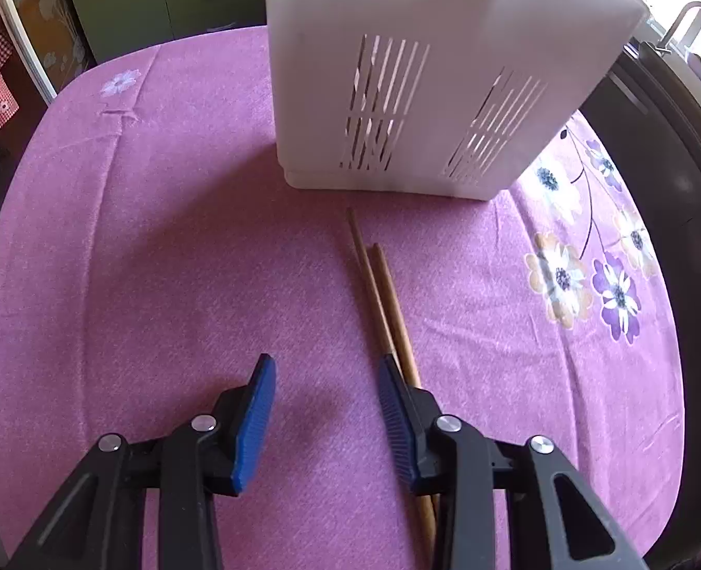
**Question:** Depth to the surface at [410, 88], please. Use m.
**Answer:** about 0.10m

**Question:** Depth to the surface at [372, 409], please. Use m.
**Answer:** about 0.14m

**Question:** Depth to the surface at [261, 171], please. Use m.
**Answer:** about 0.17m

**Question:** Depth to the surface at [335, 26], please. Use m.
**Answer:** about 0.08m

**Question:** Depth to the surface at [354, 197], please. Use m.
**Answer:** about 0.17m

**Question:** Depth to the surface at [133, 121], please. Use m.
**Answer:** about 0.17m

